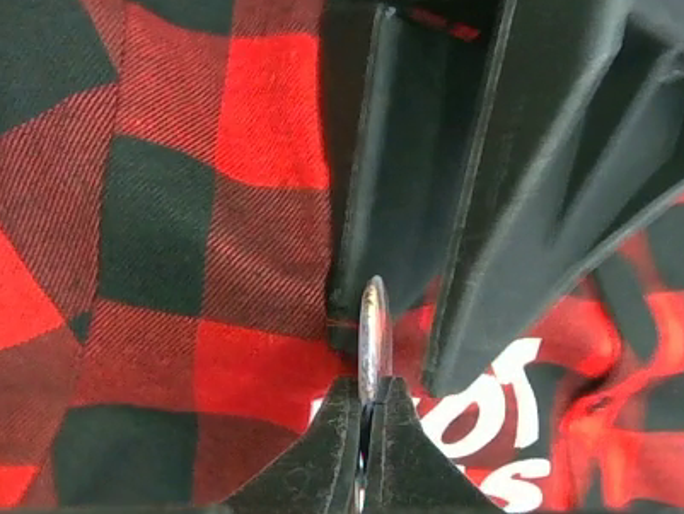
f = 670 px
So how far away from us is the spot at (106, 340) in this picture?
185 mm.
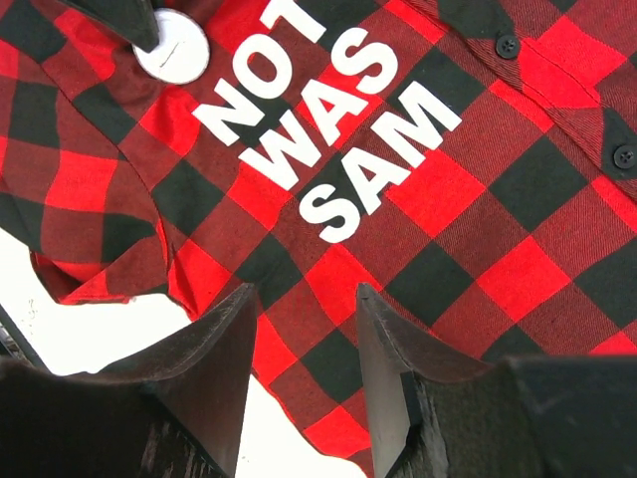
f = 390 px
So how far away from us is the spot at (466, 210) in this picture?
211 mm.
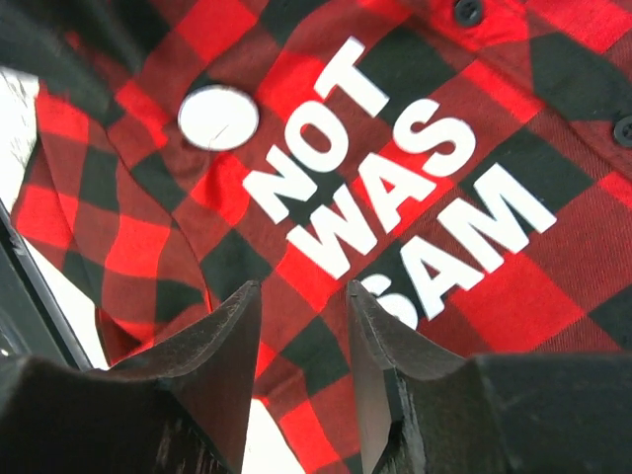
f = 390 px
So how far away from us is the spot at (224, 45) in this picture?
207 mm.
